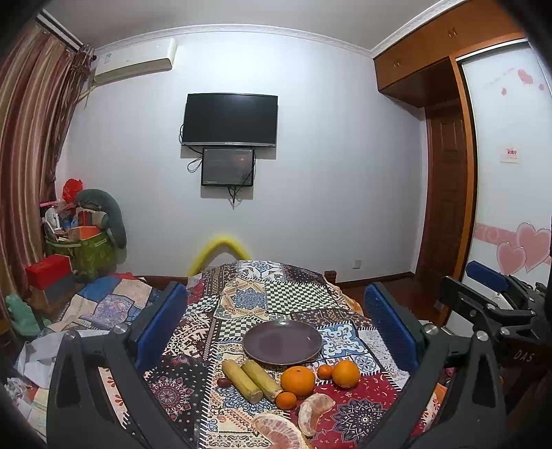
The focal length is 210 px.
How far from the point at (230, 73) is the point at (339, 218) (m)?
Just about 1.59m.
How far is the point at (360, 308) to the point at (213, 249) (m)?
About 1.21m, straight-line.
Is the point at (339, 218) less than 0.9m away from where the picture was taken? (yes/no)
no
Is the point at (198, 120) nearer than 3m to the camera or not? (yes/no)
yes
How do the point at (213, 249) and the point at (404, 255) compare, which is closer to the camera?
Closer: the point at (213, 249)
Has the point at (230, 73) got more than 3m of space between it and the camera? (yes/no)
no
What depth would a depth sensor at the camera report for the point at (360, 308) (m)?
About 0.81m from the camera.
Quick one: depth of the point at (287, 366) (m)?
Approximately 0.40m.
